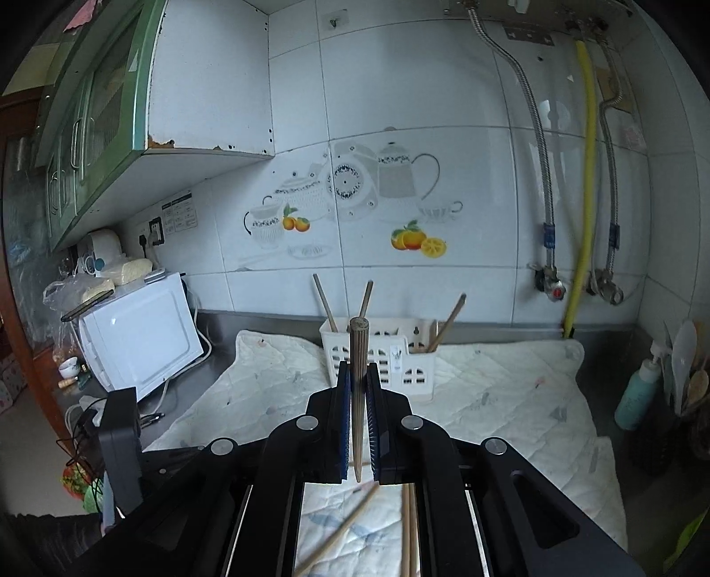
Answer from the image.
Operator: Now determine: the spot at pixel (421, 278) or the spot at pixel (456, 434), which is farther from the camera?
Robot: The spot at pixel (421, 278).
Operator: What's the length of the vector from the spot at pixel (421, 278) to the microwave @ (138, 333)?
Robot: 641 mm.
Operator: Guess how far the spot at pixel (297, 274) is from the lens.
Robot: 577 mm.
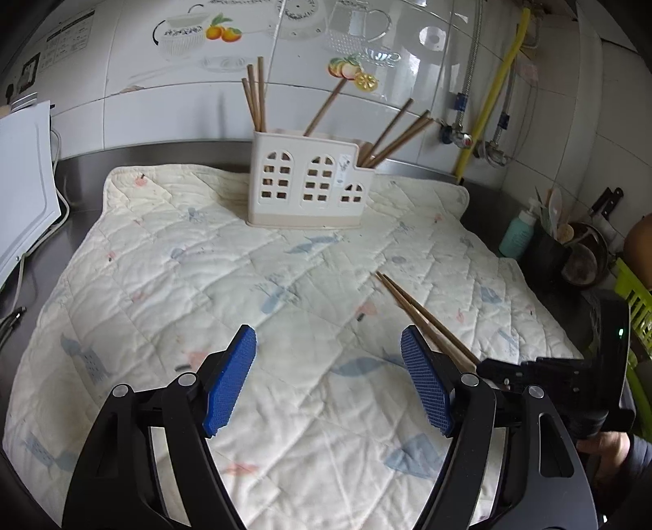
Operator: Now determine: the yellow hose @ (493, 97) or the spot at pixel (287, 297), which is farther from the camera?
Robot: The yellow hose @ (493, 97).
Operator: What's the length of the vector from the white house-shaped utensil holder @ (310, 183) to the spot at pixel (211, 290)?
Robot: 203 mm.
Operator: Guess how far the teal bottle @ (518, 236) is from the lens.
Robot: 463 mm.
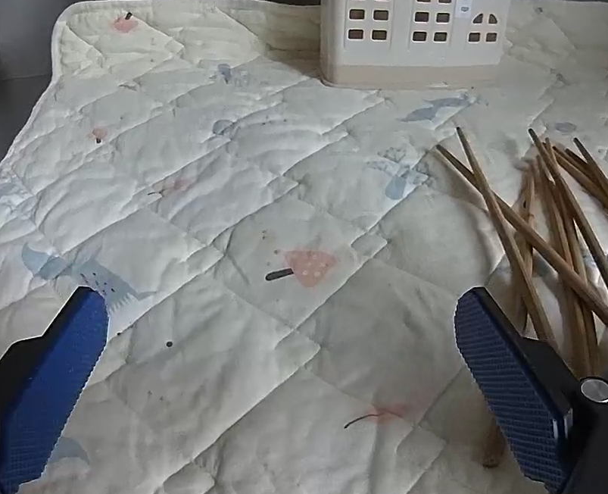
Operator: Now determine: the spot at pixel (562, 256) or the spot at pixel (353, 16), which is farther from the camera?
Robot: The spot at pixel (353, 16).
Operator: What's the length of the vector from the spot at pixel (125, 16) to the spot at pixel (447, 174)?
Robot: 370 mm.
Operator: Guess how far the spot at pixel (150, 270) is from the lens.
Robot: 244 mm.
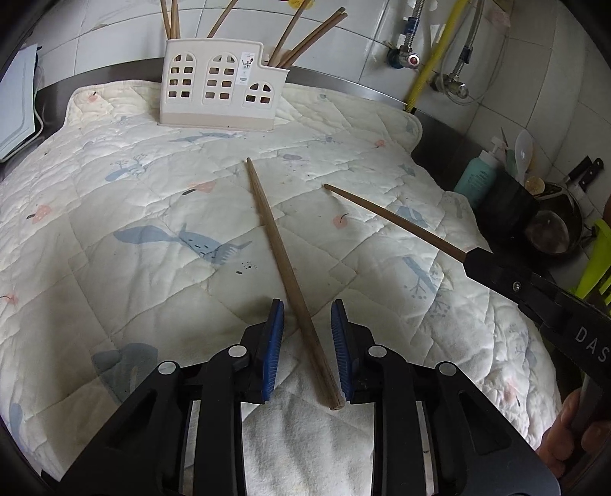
Operator: Now determine: the quilted mat @ (133, 198) or the spot at pixel (154, 138), which is farther from the camera?
Robot: The spot at pixel (154, 138).
Operator: What's the length of the vector from the quilted mat @ (133, 198) to the spot at pixel (308, 159)?
Robot: 211 mm.
Operator: Guess how far the spot at pixel (428, 236) is from the lens.
Robot: 146 mm.
